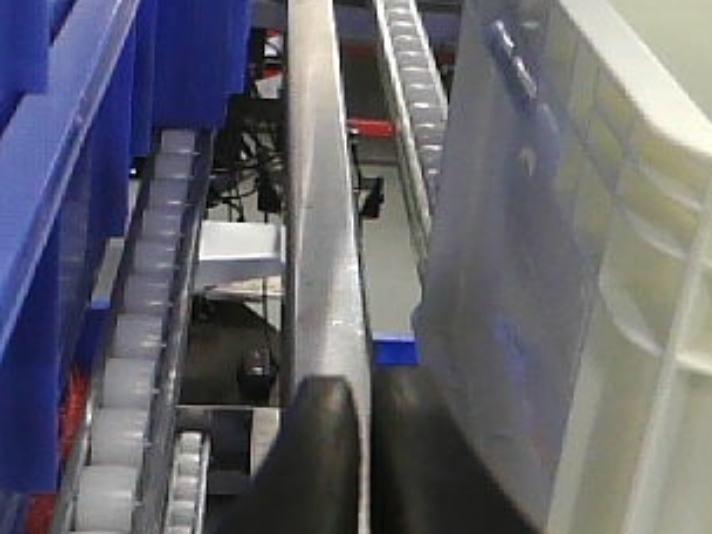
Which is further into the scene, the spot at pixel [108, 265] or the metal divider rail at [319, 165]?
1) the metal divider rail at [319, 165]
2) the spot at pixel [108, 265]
1) the metal divider rail at [319, 165]
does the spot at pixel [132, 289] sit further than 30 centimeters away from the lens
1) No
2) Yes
2) Yes
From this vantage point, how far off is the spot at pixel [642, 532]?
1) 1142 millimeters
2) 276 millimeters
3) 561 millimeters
2) 276 millimeters
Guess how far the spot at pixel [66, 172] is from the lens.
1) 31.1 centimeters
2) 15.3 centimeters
1) 31.1 centimeters
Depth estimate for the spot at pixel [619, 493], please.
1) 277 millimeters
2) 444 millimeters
1) 277 millimeters
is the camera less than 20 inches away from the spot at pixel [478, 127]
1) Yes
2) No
1) Yes
